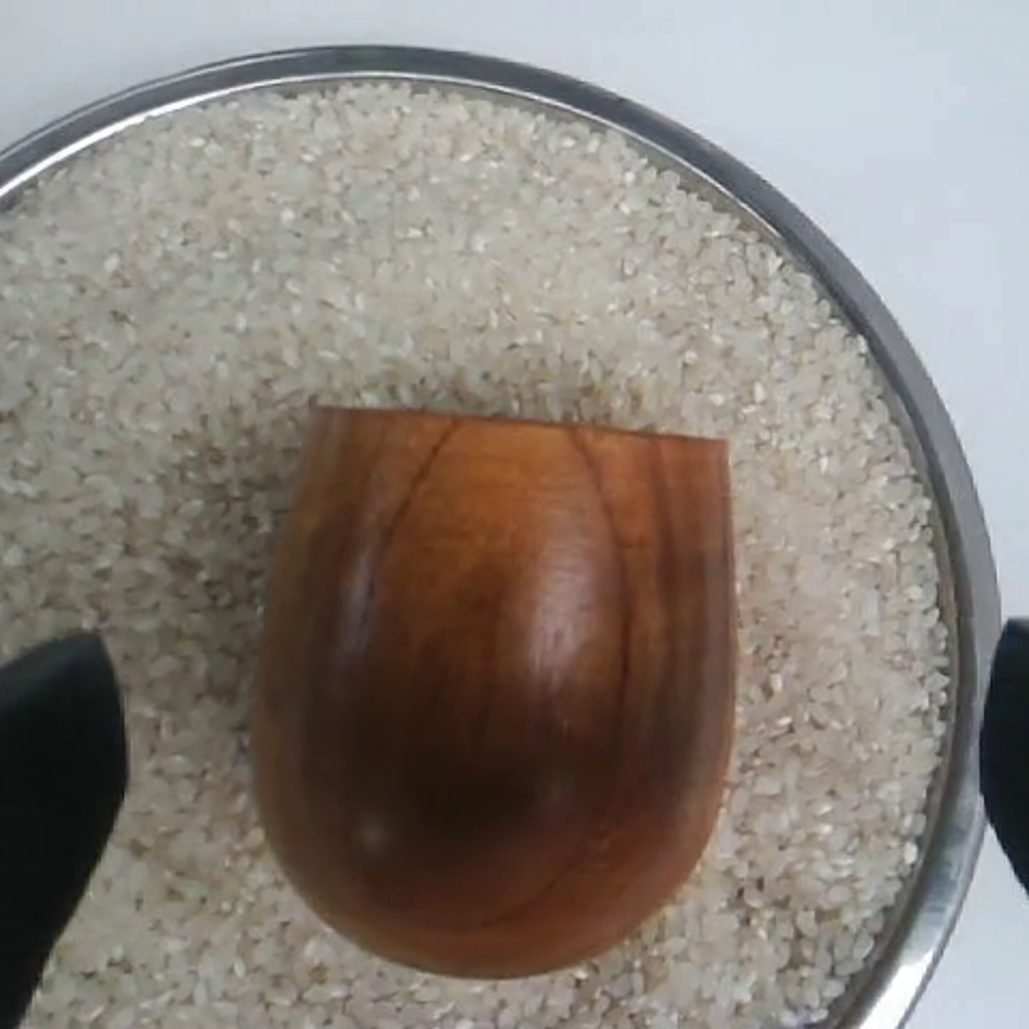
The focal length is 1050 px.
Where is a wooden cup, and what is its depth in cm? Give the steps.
Pixel: (498, 687)
Opposite edges: (470, 976), (520, 420)
Apparent size = √((520 - 470)² + (976 - 420)²) = 558 px
Real size ≈ 7.3 cm
Distance = focal length × real size / apparent size = 1050 × 7.3 / 558 = 13.7 cm
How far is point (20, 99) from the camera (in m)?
0.255
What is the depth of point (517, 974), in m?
0.143
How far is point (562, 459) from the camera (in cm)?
13.5
